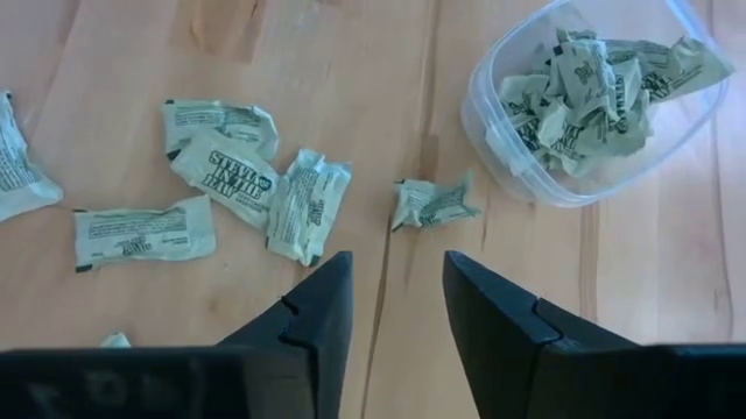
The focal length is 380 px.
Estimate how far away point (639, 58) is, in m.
0.207
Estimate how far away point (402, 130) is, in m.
0.213
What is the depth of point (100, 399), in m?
0.035
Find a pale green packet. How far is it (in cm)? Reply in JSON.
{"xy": [120, 234], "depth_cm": 16.9}
